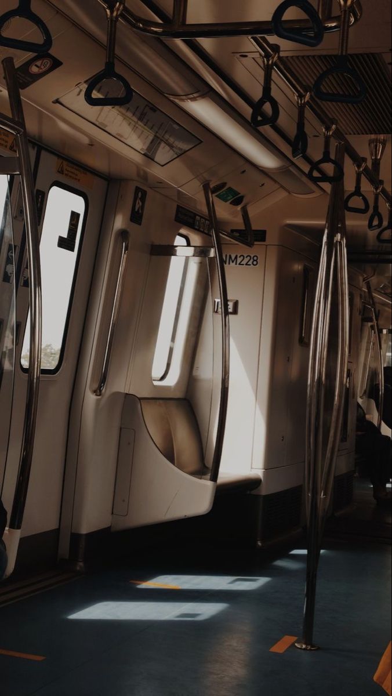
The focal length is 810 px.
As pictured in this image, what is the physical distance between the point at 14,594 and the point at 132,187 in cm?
294

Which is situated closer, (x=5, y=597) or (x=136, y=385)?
(x=5, y=597)

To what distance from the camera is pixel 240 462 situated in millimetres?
7191

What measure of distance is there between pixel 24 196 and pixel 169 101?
6.46ft

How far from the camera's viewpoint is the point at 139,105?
460 cm

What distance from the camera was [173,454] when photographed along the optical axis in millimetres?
6254

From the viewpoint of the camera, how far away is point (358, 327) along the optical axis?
9.86 meters

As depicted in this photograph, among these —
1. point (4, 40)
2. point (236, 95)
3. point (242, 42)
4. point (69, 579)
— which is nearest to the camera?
point (4, 40)

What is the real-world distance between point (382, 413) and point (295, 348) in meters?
2.41

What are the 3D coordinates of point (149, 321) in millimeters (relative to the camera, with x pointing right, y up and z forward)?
(-374, 216, 6492)

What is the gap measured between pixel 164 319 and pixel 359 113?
238 centimetres

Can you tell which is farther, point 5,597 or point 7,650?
point 5,597

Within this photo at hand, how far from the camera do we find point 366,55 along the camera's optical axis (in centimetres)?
409

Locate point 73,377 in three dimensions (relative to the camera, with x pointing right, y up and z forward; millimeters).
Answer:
(-897, -219, 5949)

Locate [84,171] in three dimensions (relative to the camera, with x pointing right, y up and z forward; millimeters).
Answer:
(-777, 1230, 5641)

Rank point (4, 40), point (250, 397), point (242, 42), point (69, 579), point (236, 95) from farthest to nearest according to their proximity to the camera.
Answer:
point (250, 397) → point (69, 579) → point (236, 95) → point (242, 42) → point (4, 40)

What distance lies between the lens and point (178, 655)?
4.32m

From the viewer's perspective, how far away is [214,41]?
4.01m

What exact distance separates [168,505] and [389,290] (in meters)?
6.03

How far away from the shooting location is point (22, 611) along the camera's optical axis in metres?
4.82

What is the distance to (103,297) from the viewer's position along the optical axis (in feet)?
19.4

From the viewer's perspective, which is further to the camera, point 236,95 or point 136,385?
point 136,385

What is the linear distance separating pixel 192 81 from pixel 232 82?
0.27 m
